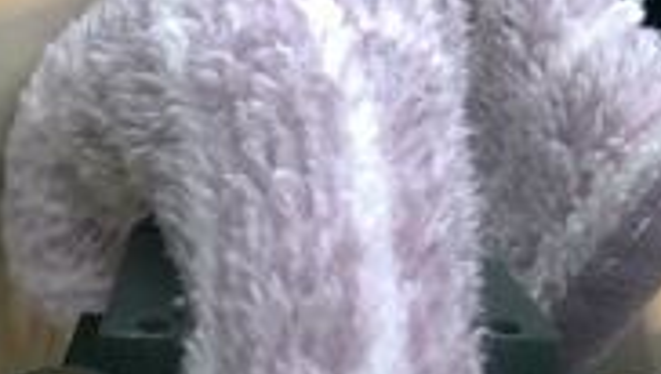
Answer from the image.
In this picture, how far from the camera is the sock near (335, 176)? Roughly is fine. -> around 8 cm
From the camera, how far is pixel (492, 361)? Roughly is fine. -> around 8 cm
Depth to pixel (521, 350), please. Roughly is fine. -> around 8 cm
